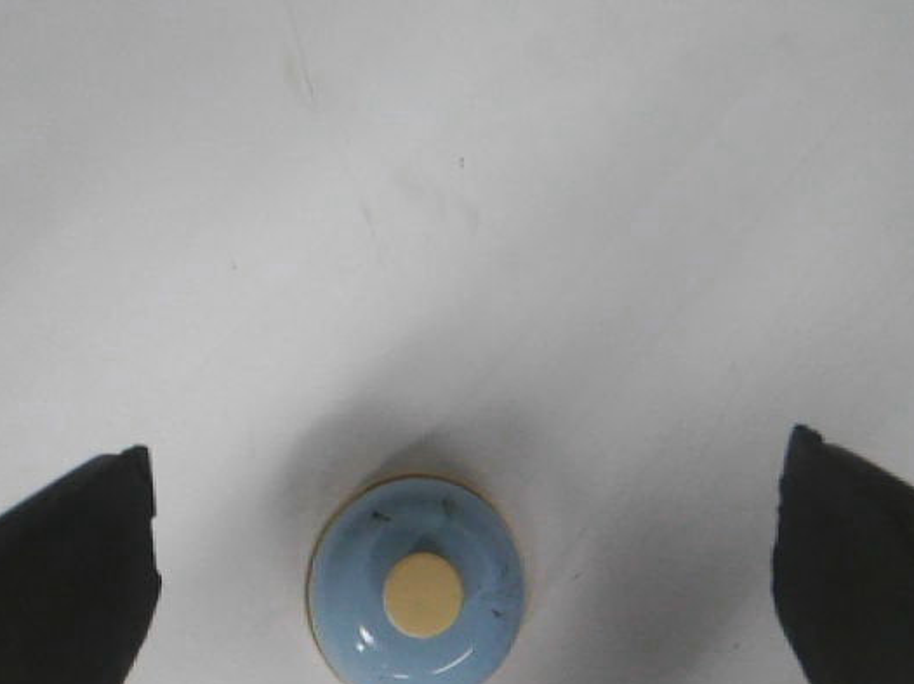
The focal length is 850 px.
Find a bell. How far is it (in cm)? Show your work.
Pixel: (419, 589)
Opposite edges: (308, 591), (523, 591)
Apparent size = 523 − 308 = 215 px
Real size ≈ 5.8 cm
Distance from the camera = focal length × real size ÷ apparent size = 850 × 5.8 ÷ 215 = 22.9 cm
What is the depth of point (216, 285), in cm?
26.9
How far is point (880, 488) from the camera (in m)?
0.08
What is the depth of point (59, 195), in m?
0.27
